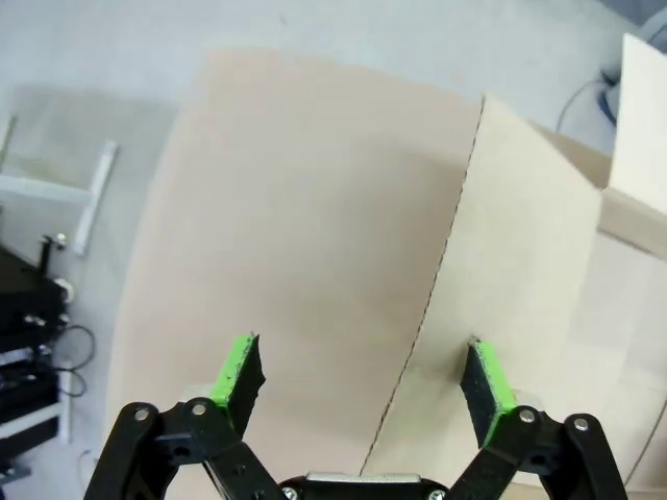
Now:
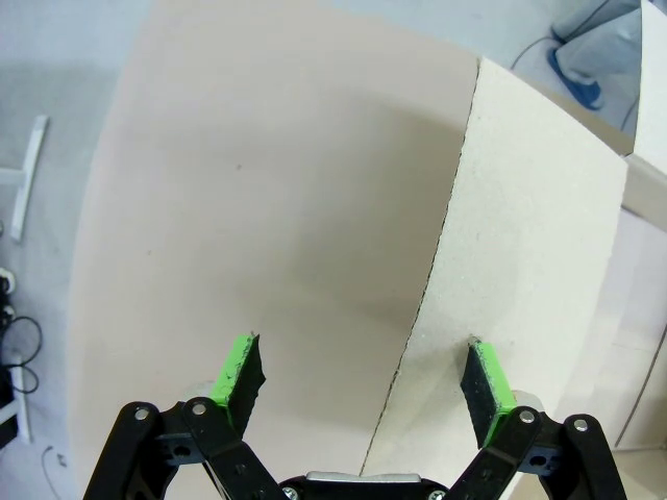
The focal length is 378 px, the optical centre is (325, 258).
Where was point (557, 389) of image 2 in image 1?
hidden
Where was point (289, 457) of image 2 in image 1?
[291, 462]
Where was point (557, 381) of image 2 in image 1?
hidden
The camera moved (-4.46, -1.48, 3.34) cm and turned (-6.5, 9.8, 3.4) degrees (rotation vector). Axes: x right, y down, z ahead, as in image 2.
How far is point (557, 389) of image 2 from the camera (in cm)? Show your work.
In image 1: hidden, so can't triangulate
Estimated depth ≈ 15.8 cm
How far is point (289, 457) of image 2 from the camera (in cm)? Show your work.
In image 1: (291, 462)
Lens distortion: too large to triangulate
Estimated depth ≈ 29.3 cm
